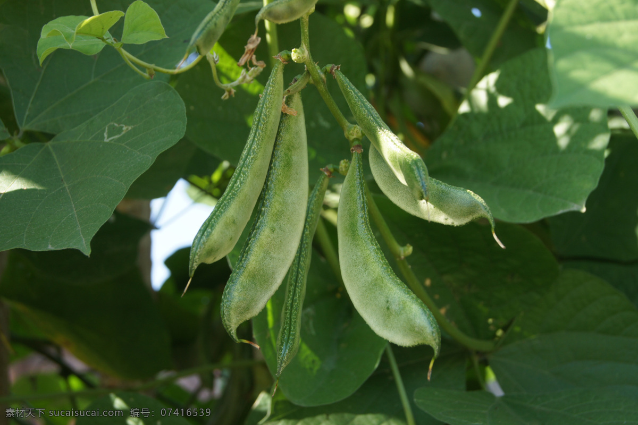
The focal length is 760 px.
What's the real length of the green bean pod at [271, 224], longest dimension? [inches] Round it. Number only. 3
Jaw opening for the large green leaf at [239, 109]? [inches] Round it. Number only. 4
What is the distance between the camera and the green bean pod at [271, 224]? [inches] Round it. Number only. 10
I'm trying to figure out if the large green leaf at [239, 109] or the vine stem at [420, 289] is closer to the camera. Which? vine stem
